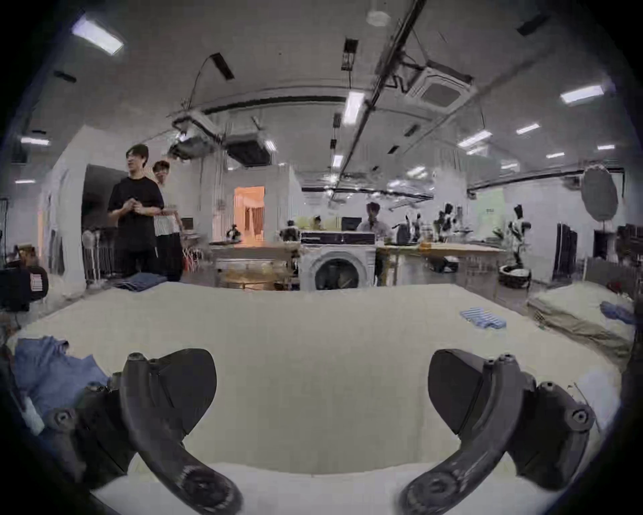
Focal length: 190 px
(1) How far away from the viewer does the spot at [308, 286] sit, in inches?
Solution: 59.5 inches.
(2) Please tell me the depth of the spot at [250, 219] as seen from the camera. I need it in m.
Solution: 6.622 meters.
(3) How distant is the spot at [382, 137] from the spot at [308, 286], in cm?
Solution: 864.3 centimeters.
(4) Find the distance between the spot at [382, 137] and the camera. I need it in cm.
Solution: 732.3 centimeters.
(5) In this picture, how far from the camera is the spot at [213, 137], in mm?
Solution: 4401 millimeters.
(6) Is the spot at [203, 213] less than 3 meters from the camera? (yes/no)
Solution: No.
